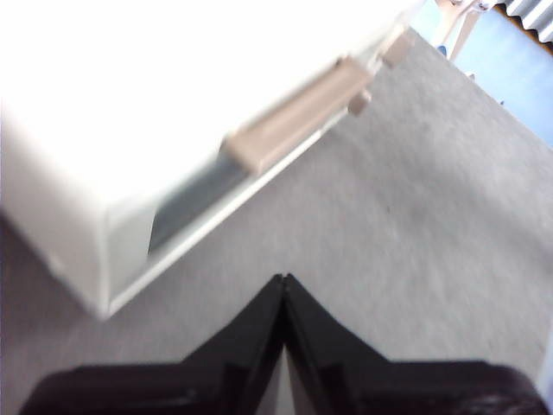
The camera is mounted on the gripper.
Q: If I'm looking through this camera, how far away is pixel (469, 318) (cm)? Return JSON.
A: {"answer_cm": 46.7}
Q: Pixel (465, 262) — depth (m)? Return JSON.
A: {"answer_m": 0.507}
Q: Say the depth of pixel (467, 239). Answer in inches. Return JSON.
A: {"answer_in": 20.8}
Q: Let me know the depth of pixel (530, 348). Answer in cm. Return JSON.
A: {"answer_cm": 47.9}
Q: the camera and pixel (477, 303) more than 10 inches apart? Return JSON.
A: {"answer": true}
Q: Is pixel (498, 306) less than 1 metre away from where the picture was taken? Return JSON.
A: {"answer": true}
